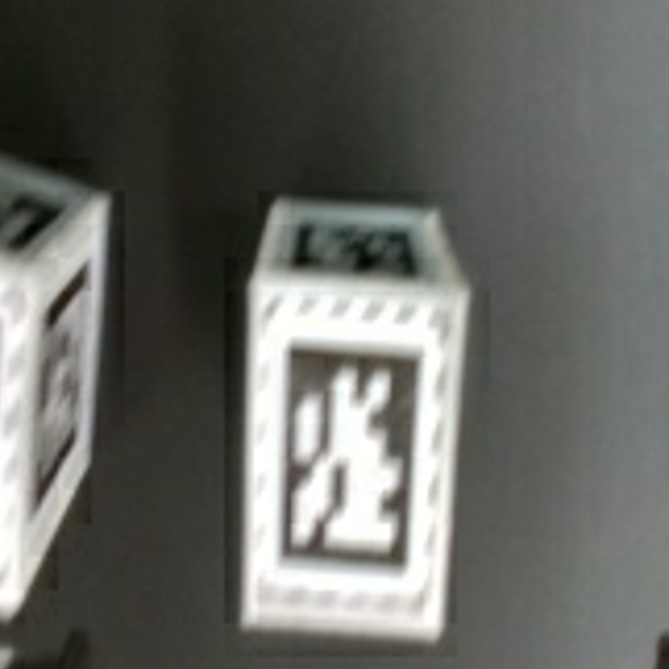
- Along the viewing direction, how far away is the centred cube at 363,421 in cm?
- The centred cube at 363,421 sits about 9.8 centimetres away.
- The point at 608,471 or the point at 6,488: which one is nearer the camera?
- The point at 6,488 sits closer.
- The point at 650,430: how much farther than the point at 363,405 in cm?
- Depth difference is 3.3 centimetres.
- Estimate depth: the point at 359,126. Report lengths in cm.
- The depth is 12.1 centimetres.
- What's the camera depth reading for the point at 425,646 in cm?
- The depth is 13.8 centimetres.
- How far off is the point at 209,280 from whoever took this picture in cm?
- About 12.5 centimetres from the camera.
